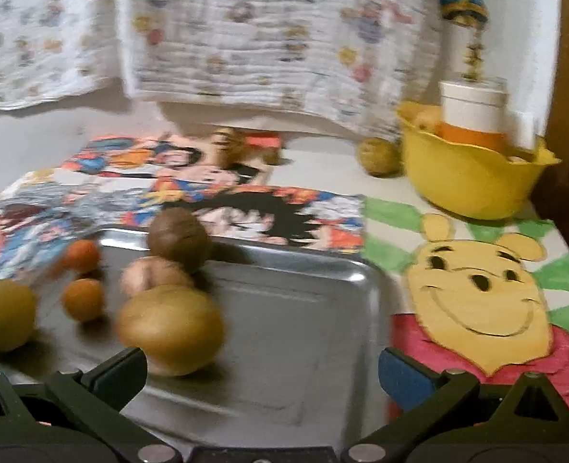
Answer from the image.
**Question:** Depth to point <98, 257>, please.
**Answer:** Close to 11.5 inches.

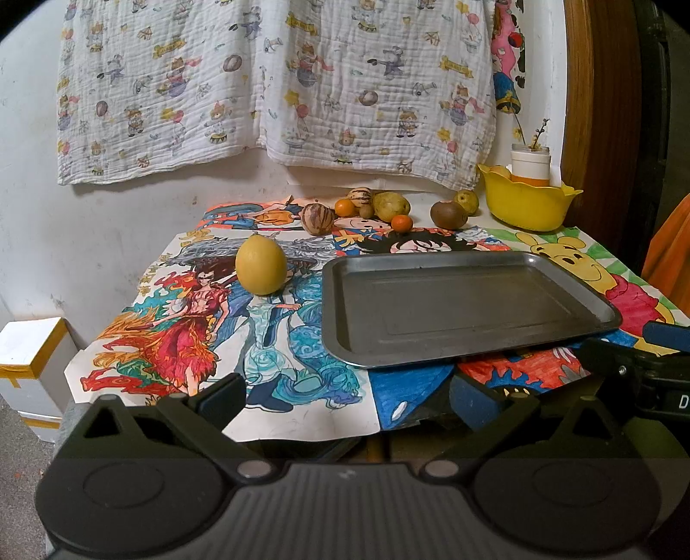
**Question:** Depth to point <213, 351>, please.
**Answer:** Close to 10.1 inches.

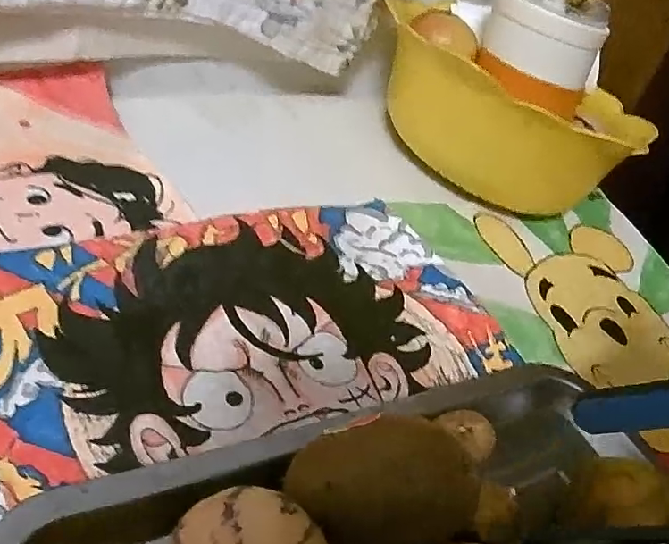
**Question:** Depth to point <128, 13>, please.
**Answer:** Close to 14.3 inches.

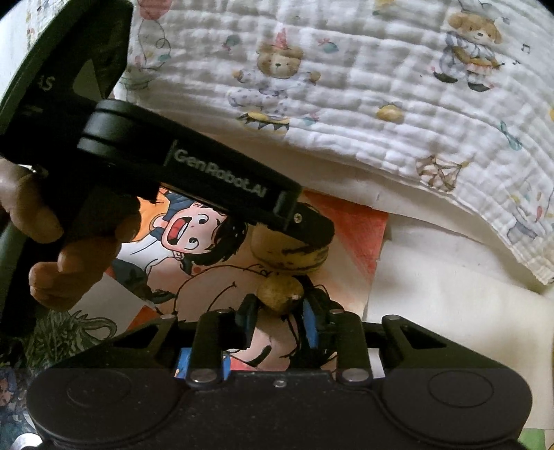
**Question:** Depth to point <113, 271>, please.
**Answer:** Close to 7.3 inches.

